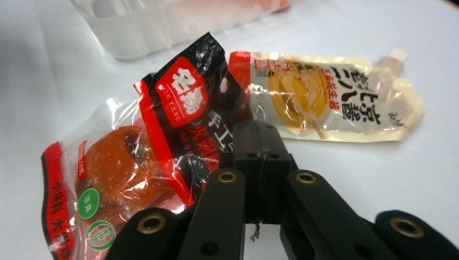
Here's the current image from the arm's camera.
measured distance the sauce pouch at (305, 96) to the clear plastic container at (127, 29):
6.1 inches
